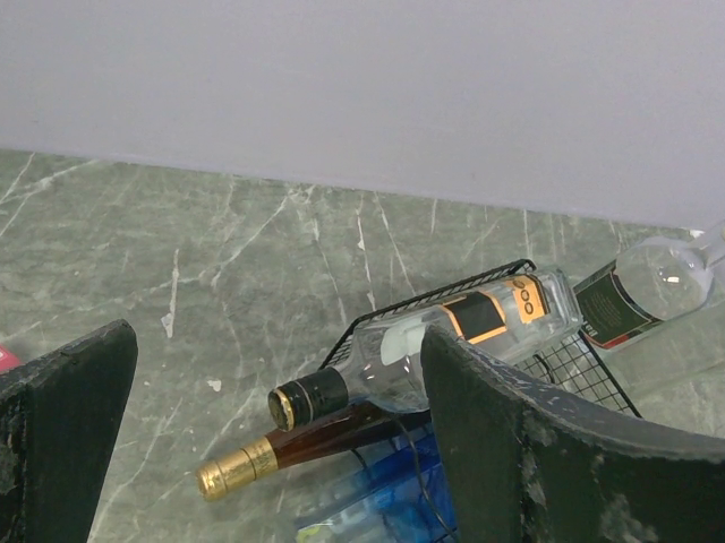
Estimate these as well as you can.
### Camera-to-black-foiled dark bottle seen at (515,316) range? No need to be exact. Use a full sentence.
The camera sees the black-foiled dark bottle seen at (515,316) at a depth of 0.37 m.

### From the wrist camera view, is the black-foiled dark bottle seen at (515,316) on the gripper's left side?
no

